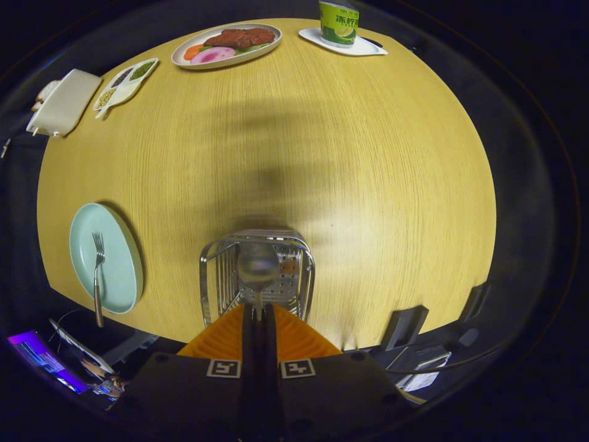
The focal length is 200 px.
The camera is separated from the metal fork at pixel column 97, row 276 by 0.216 m.
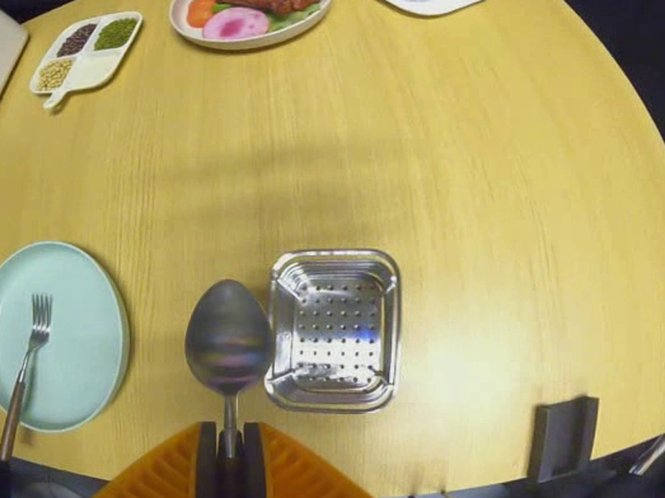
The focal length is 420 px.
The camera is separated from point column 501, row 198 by 0.349 m.
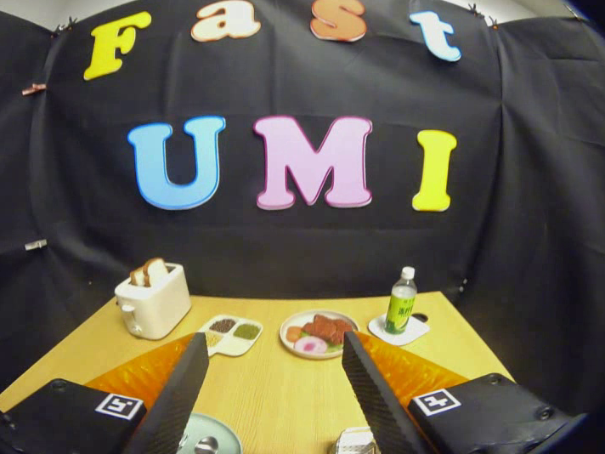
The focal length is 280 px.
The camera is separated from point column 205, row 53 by 0.727 m.
